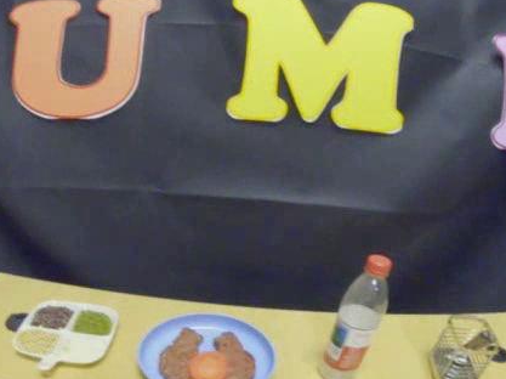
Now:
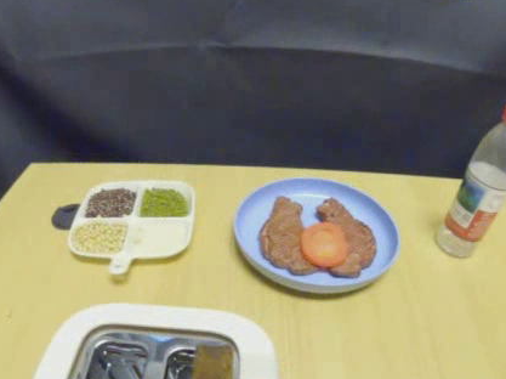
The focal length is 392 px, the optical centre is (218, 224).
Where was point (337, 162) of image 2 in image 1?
[251, 297]
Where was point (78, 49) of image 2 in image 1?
[45, 180]
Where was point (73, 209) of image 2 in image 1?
[22, 317]
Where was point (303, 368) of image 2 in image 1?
out of view
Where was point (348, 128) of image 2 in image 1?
[268, 265]
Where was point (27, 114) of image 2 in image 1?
[0, 227]
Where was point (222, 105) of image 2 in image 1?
[158, 241]
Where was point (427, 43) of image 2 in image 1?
[345, 185]
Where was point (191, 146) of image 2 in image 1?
[130, 273]
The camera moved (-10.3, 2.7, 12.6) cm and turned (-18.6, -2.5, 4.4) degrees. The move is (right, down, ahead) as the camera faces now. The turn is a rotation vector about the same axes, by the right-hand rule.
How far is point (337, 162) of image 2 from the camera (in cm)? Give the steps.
In image 1: (251, 297)
Lens distortion: too large to triangulate
Depth by eye ≈ 71.9 cm
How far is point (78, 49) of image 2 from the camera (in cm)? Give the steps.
In image 1: (45, 180)
Lens distortion: too large to triangulate
Depth by eye ≈ 56.6 cm
